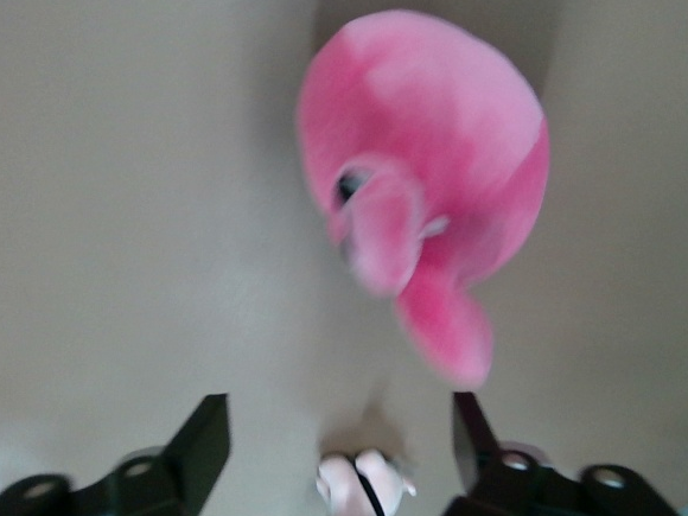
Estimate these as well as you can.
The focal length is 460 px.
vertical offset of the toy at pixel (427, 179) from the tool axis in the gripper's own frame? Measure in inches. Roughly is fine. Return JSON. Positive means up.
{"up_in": 3}
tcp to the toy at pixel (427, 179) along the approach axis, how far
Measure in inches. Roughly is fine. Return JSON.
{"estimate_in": 3}
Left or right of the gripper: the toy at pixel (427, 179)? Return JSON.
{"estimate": "right"}
